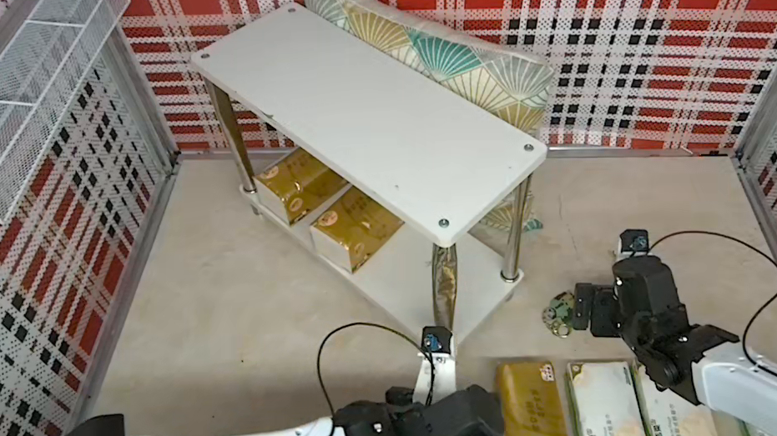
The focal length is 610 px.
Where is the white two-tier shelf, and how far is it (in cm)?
(402, 189), 71.9 cm
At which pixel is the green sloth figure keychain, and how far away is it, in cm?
(559, 316), 98.6 cm
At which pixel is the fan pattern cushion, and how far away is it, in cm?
(518, 92), 81.1 cm
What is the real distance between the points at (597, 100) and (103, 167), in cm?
92.2
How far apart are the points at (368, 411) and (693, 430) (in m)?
0.486
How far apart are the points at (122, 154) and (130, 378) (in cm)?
42.2
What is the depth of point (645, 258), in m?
0.737
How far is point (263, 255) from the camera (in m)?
1.082
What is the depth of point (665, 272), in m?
0.690
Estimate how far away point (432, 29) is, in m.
0.898
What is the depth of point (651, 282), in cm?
68.4
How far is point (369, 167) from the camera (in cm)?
73.6
